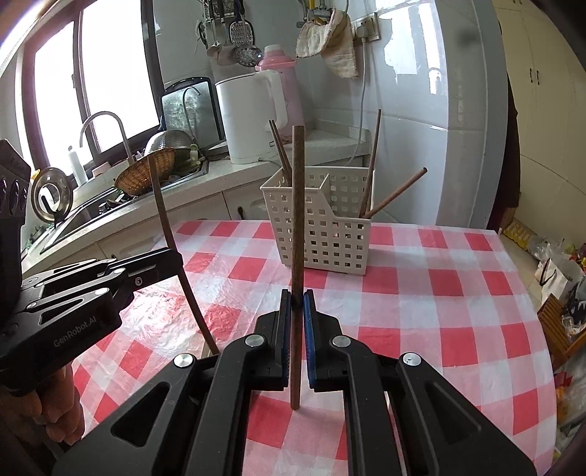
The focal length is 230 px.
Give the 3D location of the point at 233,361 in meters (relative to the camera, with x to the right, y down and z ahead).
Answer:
(-0.021, 0.040, 0.067)

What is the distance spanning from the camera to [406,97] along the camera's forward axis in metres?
0.403

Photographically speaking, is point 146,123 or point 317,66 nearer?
point 317,66

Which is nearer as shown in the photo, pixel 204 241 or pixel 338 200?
pixel 338 200

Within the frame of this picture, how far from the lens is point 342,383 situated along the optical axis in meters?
0.066

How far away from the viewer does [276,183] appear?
33.2 centimetres

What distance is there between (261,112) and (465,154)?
52.0cm

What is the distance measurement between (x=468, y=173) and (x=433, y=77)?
0.256 m

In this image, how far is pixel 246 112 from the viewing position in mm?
505

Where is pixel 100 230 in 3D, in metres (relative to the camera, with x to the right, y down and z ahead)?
(-0.563, -0.034, 0.479)

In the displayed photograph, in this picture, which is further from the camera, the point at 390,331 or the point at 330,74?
the point at 330,74

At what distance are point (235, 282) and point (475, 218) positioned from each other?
2.193 feet

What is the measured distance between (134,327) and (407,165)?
69.2cm

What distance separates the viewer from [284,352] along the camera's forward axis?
7.7 cm

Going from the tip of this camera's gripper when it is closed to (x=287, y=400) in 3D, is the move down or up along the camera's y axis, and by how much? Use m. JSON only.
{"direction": "down", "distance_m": 0.138}

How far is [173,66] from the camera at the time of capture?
2.273ft

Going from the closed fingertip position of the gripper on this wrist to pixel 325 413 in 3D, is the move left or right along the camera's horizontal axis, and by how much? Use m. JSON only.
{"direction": "right", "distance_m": 0.031}

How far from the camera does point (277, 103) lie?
0.488 metres

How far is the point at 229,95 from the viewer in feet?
1.557

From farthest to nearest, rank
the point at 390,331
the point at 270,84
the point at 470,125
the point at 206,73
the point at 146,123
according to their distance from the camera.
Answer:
the point at 146,123
the point at 206,73
the point at 270,84
the point at 470,125
the point at 390,331

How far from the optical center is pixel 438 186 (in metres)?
0.427

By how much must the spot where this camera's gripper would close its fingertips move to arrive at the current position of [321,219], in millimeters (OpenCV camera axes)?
(34, -67, 165)

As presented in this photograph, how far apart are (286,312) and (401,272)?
288 millimetres

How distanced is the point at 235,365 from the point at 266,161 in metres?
0.562

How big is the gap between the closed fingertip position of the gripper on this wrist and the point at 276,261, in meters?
0.266

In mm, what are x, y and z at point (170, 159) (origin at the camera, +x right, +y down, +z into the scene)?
(-371, -247, 572)

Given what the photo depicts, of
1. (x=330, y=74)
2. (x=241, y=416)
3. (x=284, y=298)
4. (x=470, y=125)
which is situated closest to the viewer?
(x=241, y=416)
